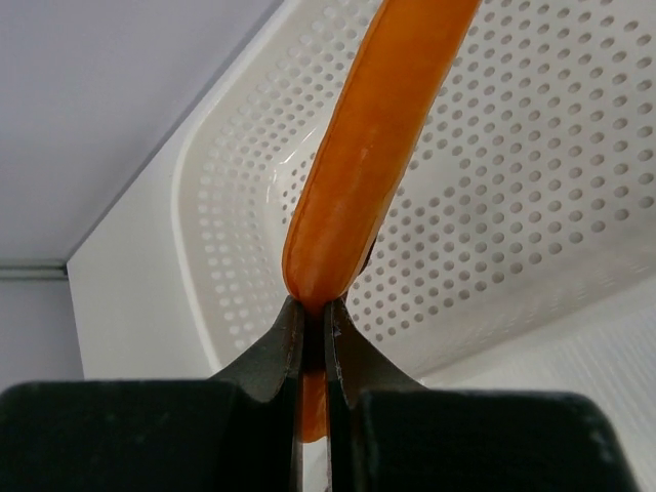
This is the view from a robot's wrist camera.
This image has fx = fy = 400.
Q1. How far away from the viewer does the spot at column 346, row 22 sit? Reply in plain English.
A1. The camera is separated from the spot at column 346, row 22 by 26.9 cm.

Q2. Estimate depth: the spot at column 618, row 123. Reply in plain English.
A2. The range from the camera to the spot at column 618, row 123 is 21.1 cm.

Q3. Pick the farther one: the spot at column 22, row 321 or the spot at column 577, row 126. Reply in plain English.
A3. For the spot at column 22, row 321 versus the spot at column 577, row 126, the deeper object is the spot at column 22, row 321.

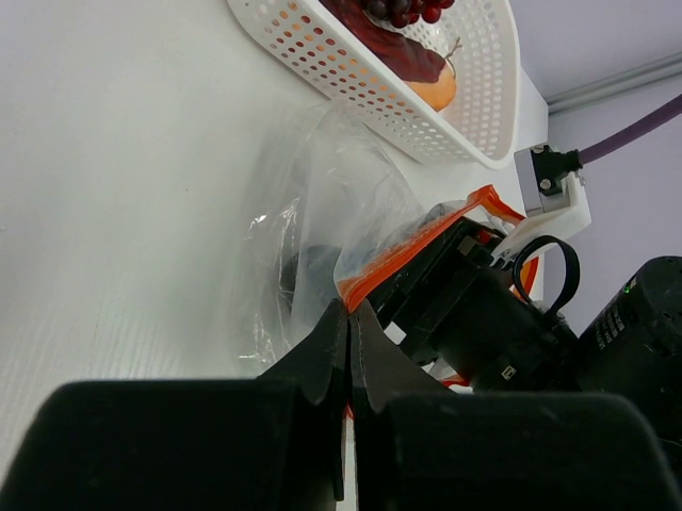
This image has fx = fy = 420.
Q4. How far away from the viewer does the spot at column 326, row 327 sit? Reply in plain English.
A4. The camera is separated from the spot at column 326, row 327 by 11.3 cm.

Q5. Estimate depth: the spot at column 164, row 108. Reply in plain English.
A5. The range from the camera to the spot at column 164, row 108 is 26.9 cm.

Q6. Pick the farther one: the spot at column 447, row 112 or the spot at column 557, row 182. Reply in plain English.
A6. For the spot at column 447, row 112 versus the spot at column 557, row 182, the deeper object is the spot at column 447, row 112.

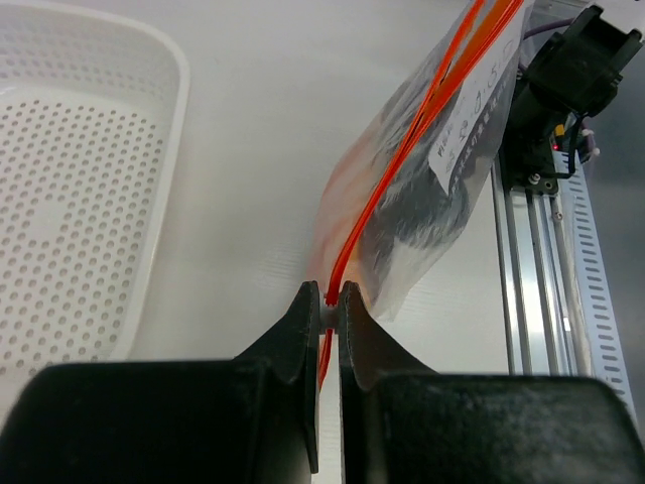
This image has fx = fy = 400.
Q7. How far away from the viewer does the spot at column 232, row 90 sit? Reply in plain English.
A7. The camera is separated from the spot at column 232, row 90 by 45.4 cm.

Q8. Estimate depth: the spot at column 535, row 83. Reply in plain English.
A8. The range from the camera to the spot at column 535, row 83 is 41.8 cm.

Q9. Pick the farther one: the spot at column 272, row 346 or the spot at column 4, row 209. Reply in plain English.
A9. For the spot at column 272, row 346 versus the spot at column 4, row 209, the deeper object is the spot at column 4, row 209.

